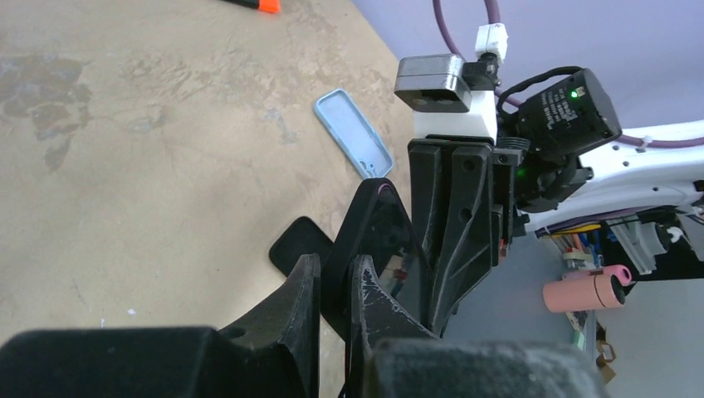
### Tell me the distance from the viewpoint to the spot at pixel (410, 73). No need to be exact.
9 inches.

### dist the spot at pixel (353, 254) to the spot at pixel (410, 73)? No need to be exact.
5 inches.

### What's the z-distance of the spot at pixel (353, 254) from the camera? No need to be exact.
6 inches.

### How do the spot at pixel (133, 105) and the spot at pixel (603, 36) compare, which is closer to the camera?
The spot at pixel (133, 105).

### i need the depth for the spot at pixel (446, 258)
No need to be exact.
9 inches.

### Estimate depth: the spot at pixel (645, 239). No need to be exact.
48 inches.

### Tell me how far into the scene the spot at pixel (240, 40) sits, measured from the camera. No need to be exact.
19 inches.

